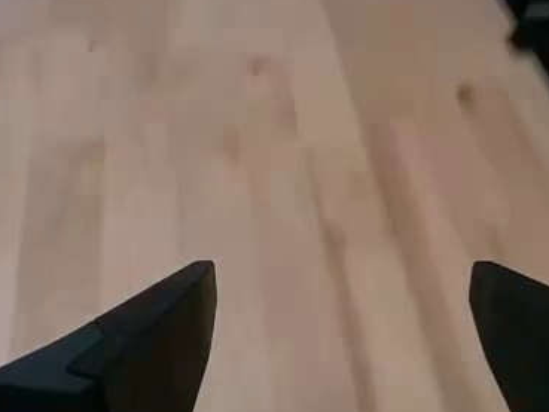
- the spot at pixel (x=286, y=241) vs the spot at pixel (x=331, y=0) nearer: The spot at pixel (x=286, y=241)
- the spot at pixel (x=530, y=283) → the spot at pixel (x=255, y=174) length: 260 mm
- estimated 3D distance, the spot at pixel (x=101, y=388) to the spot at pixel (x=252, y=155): 294 mm
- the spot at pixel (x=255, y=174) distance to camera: 338 mm
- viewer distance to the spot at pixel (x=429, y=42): 428 mm
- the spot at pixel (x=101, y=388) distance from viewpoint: 59 mm
